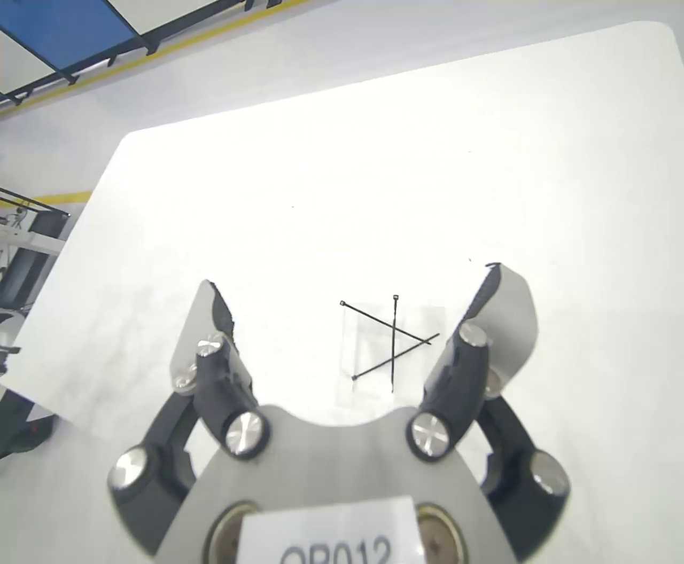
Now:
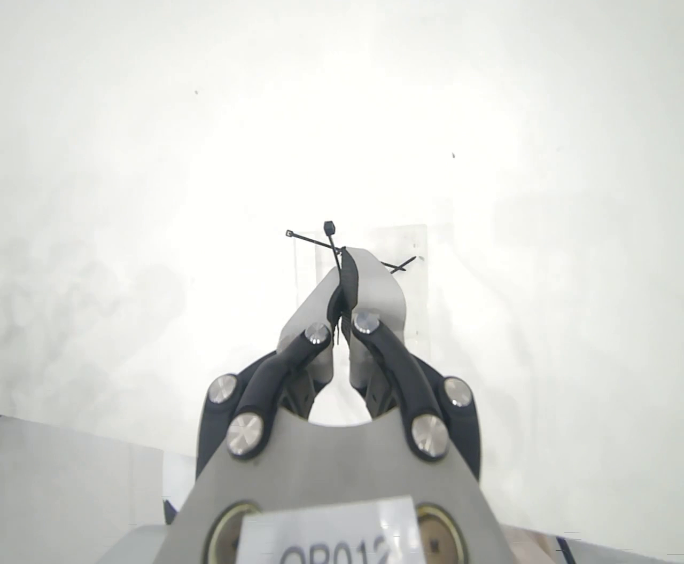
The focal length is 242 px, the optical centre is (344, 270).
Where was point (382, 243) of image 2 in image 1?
[412, 319]
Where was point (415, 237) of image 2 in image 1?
[438, 317]
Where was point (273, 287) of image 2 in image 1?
[321, 345]
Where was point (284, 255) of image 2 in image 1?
[333, 320]
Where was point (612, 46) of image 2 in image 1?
[586, 196]
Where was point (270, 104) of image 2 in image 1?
[338, 216]
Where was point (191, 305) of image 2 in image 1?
[253, 352]
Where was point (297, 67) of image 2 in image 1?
[359, 196]
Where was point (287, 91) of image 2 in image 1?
[351, 209]
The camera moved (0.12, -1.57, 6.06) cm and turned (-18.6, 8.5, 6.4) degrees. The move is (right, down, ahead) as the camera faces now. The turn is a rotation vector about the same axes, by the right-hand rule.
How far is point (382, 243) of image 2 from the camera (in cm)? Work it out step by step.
Match in image 1: (412, 319)
Lens distortion: small
Without the rotation = (412, 319) rotated by (18.6, -8.5, -6.4) degrees = (374, 234)
Parallax in y = 234 - 243 = -9 px, too small to triangulate
Depth ≈ 19.9 cm
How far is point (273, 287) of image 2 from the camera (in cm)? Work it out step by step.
Match in image 1: (321, 345)
Lens distortion: small
Without the rotation = (321, 345) rotated by (18.6, -8.5, -6.4) degrees = (290, 269)
Parallax in y = 269 - 287 = -18 px
Pixels from centre = 269 - 270 = -1 px
Depth = (focal length * move down - pixels from centre * move ahead) / parallax = (242 * (-1.57) - (-1) * 6.06) / (-18) = (-379.94 - (-6.06)) / (-18) = -373.88 / (-18) = 20.8 cm
